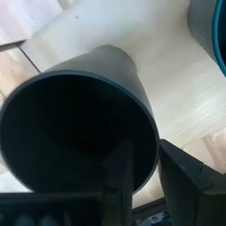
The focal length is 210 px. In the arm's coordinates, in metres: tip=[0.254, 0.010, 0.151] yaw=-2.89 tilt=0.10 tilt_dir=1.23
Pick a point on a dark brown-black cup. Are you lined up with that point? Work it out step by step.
Dark brown-black cup: pixel (78, 126)
Going straight down, the gripper lands at: (146, 80)
Error right in the image ≈ -0.055 m
Error up in the image ≈ -0.018 m
Image right, in the arm's axes = (cos(yaw), sin(yaw)) = (cos(-2.89), sin(-2.89)) = (-0.969, -0.249)
Image up, in the arm's axes = (-sin(yaw), cos(yaw)) = (0.249, -0.969)
Move = error right * image right + error up * image up = -0.055 * (-0.969, -0.249) + (-0.018) * (0.249, -0.969) = (0.049, 0.031) m
Target = tip + move = (0.254, 0.010) + (0.049, 0.031) = (0.303, 0.041) m
Distance to move = sqrt(0.049^2 + 0.031^2) = 0.058 m
Lined up (within 0.02 m)? 0.058 >= 0.02, so no
